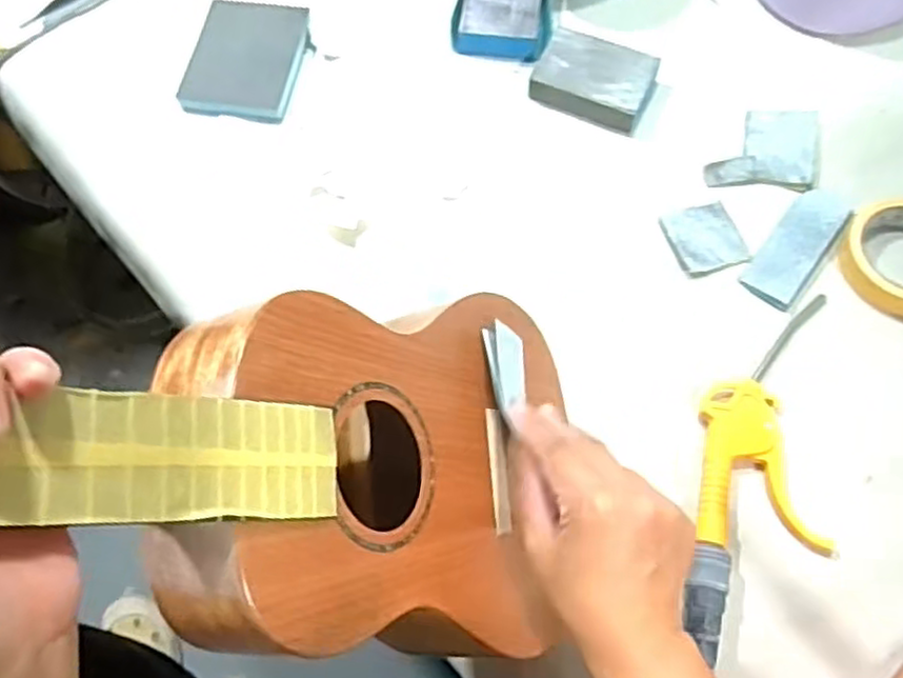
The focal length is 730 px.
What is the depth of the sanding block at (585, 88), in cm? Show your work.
Endpoints: (538, 59), (649, 99)
Real size ~ 10.4 cm
Size in pixels = sqrt((649 - 538)**2 + (99 - 59)**2) = 118 px
Depth = focal length * real size / size in pixels = 730 * 10.4 / 118 = 64.3 cm
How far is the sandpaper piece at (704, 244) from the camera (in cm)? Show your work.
Endpoints: (688, 206), (720, 270)
Real size ~ 5.7 cm
Size in pixels = sqrt((720 - 688)**2 + (270 - 206)**2) = 72 px
Depth = focal length * real size / size in pixels = 730 * 5.7 / 72 = 57.8 cm
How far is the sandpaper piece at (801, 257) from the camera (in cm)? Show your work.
Endpoints: (836, 194), (760, 298)
Real size ~ 10.2 cm
Size in pixels = sqrt((836 - 760)**2 + (298 - 194)**2) = 129 px
Depth = focal length * real size / size in pixels = 730 * 10.2 / 129 = 57.7 cm
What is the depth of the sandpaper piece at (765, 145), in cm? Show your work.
Endpoints: (704, 167), (819, 167)
Real size ~ 9.7 cm
Size in pixels = 819 - 704 = 115 px
Depth = focal length * real size / size in pixels = 730 * 9.7 / 115 = 61.6 cm
